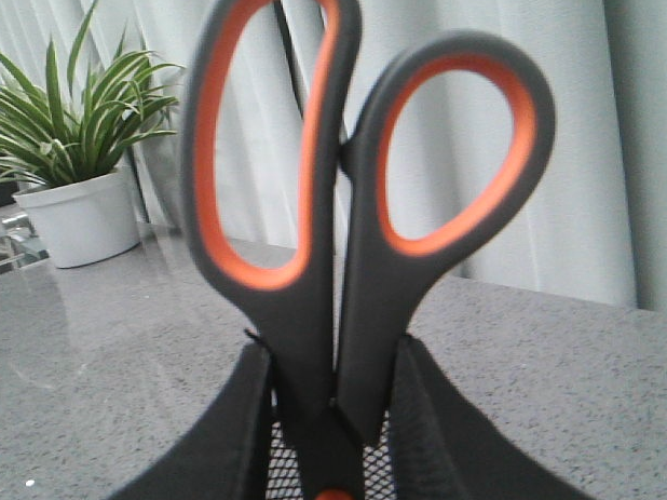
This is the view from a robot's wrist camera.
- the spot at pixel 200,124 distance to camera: 0.114m
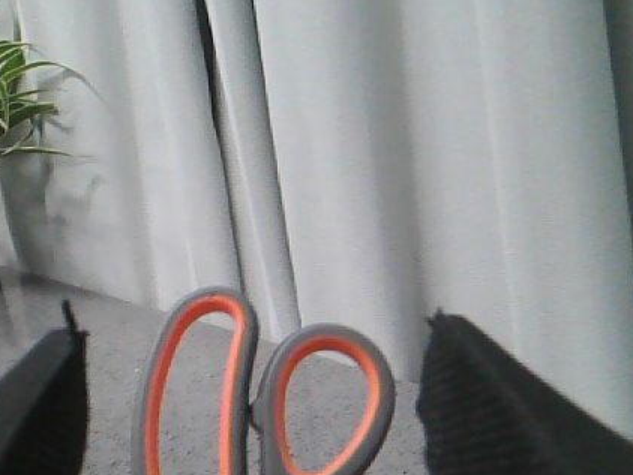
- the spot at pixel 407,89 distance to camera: 0.537m
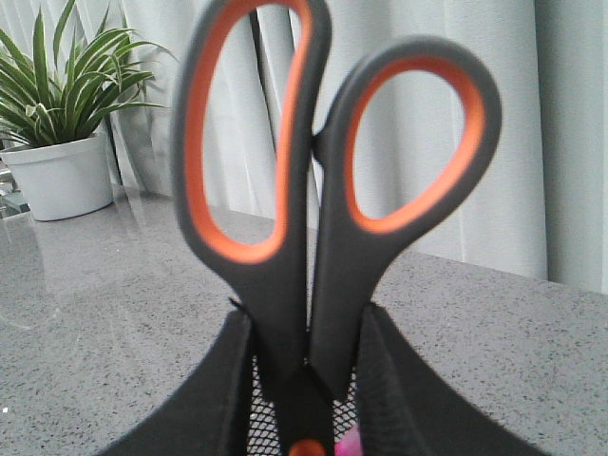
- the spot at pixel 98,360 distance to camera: 0.370m
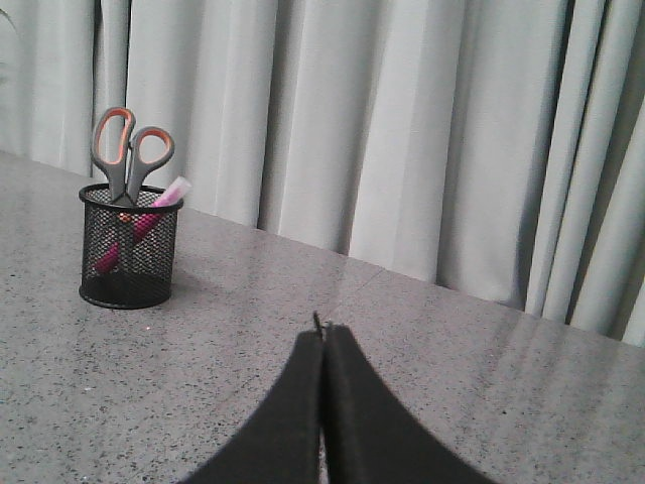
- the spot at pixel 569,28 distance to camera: 0.598m
